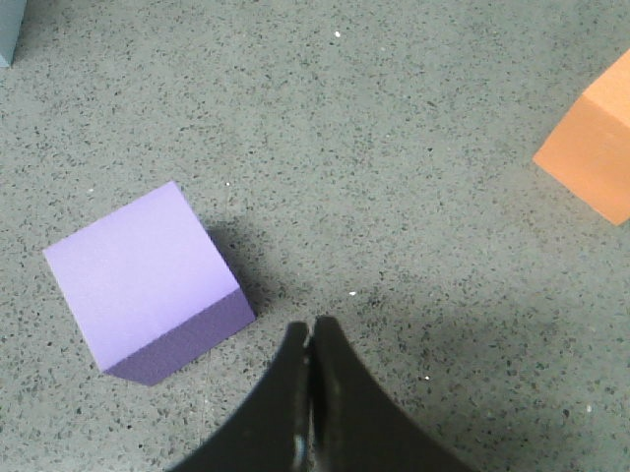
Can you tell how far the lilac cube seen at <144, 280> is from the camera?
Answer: Looks like 198mm.
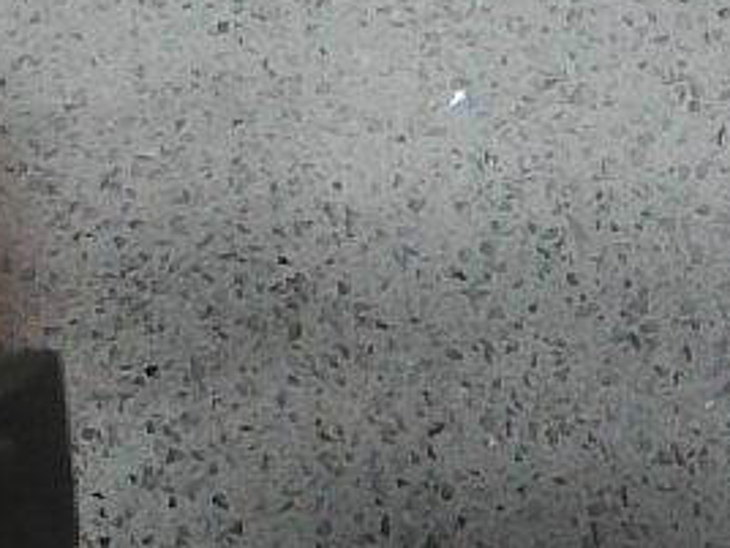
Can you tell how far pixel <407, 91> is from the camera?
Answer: Looks like 269mm.
